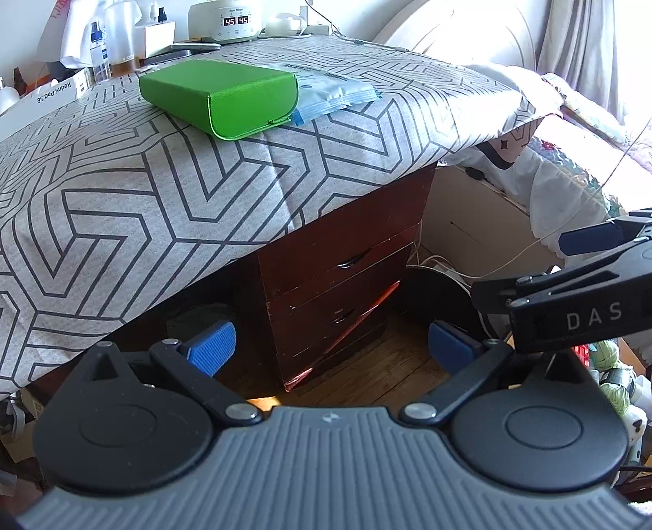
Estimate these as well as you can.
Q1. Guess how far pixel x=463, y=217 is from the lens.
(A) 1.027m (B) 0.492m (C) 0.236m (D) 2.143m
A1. A

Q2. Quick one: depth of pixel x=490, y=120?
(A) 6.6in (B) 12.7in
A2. B

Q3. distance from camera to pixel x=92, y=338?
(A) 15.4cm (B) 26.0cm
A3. A

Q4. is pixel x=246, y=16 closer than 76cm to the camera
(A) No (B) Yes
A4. B

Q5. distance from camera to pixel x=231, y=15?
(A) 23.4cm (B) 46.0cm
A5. B

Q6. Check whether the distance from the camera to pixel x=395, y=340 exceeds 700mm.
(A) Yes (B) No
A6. A

